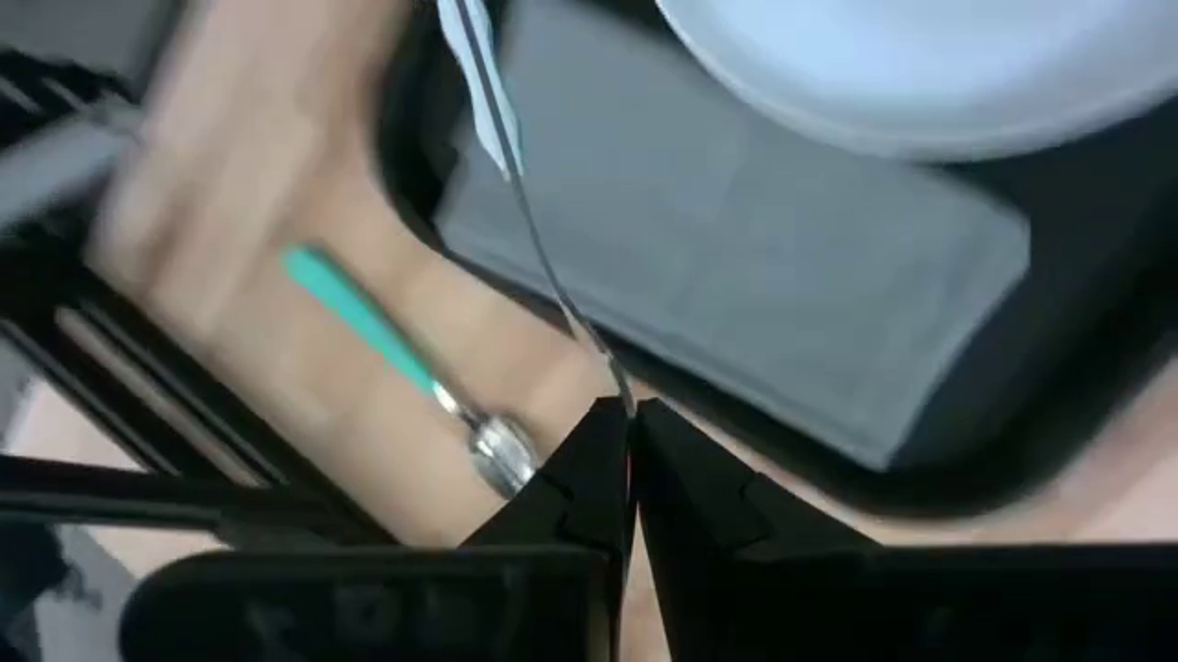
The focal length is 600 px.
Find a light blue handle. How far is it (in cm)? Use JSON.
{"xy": [313, 269], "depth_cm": 32.4}
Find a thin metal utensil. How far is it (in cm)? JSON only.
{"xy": [501, 447], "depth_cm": 32.1}
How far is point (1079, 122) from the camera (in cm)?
21.4
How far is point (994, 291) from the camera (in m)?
0.25
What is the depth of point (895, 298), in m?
0.26
